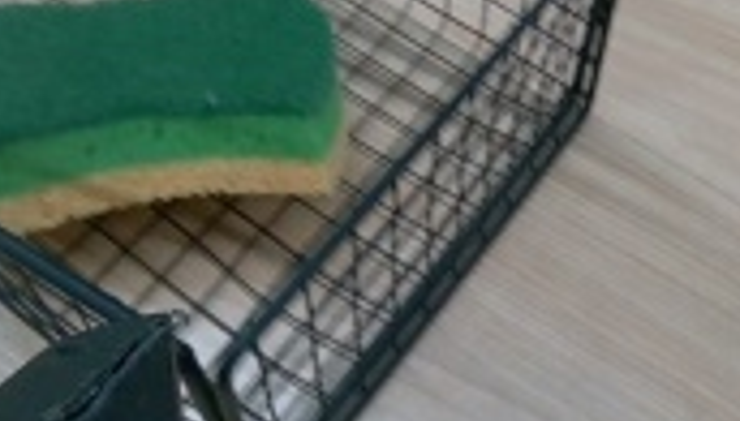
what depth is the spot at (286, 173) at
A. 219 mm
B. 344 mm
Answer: A. 219 mm
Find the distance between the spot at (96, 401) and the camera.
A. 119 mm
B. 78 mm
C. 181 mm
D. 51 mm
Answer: B. 78 mm
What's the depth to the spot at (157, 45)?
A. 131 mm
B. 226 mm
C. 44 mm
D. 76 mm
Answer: B. 226 mm
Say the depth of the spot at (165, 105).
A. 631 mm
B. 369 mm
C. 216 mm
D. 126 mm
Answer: C. 216 mm
